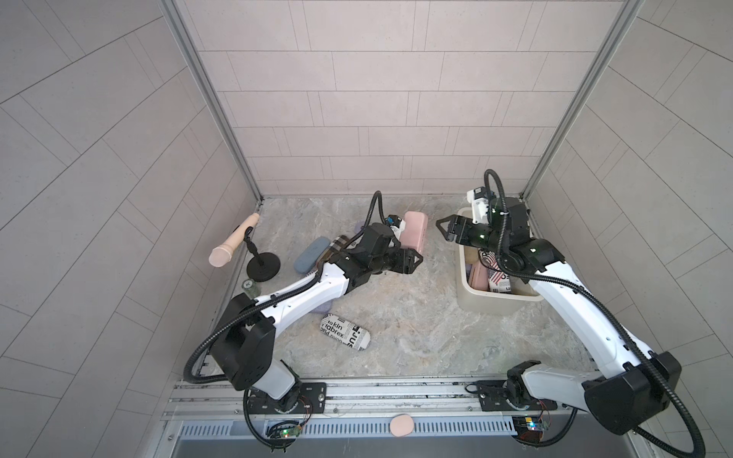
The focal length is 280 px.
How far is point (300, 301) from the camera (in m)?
0.486
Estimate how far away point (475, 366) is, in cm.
79.4
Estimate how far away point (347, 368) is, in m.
0.791
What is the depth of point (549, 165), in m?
1.102
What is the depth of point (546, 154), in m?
1.080
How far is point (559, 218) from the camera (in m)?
1.043
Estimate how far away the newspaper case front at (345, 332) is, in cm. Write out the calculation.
Real size ≈ 16.1 cm
Edges: (321, 319), (369, 344)
Size in the image = √((369 - 321)² + (344 - 319)²) = 54 px
Distance from the camera = focal length × real size / size in the image = 280 × 16.1 / 54 = 83.5 cm
